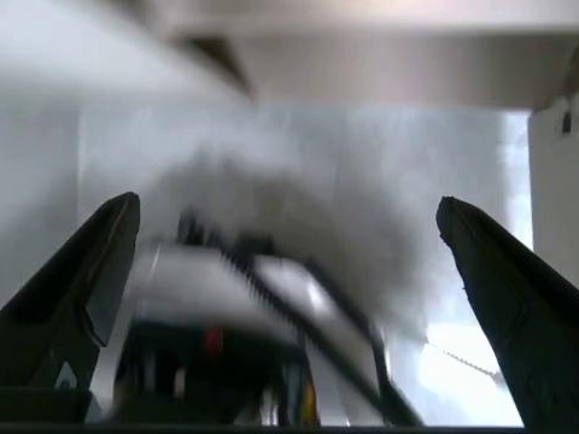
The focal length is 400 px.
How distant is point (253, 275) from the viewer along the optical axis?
522mm

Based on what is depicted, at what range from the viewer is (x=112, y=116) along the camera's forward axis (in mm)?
807

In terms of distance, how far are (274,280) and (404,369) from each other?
37.1 centimetres

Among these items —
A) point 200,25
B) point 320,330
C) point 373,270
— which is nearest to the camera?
point 200,25

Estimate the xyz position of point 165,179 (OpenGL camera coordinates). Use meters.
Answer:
(-0.254, 0.078, -0.799)

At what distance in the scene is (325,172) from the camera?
28.72 inches

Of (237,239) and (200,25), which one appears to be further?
(237,239)

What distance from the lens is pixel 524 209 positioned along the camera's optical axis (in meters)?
0.659

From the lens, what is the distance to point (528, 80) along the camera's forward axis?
0.507m

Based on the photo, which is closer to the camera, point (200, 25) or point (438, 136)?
point (200, 25)

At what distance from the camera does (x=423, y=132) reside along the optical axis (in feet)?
2.238

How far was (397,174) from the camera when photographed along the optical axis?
70.1cm

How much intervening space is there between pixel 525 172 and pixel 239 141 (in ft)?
1.600

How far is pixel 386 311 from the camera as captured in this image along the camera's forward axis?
0.728 metres

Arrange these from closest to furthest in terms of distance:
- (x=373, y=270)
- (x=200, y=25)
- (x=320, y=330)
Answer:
(x=200, y=25)
(x=320, y=330)
(x=373, y=270)

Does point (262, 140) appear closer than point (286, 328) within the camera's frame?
No

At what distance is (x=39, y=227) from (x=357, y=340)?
2.100 feet

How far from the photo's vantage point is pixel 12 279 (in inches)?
27.79

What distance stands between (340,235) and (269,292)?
25.5 centimetres

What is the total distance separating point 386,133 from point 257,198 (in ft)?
0.859

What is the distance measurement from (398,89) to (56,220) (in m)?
0.699

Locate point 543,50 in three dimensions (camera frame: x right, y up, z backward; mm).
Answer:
(293, 193, -475)

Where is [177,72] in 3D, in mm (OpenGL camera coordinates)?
(-125, 162, -435)
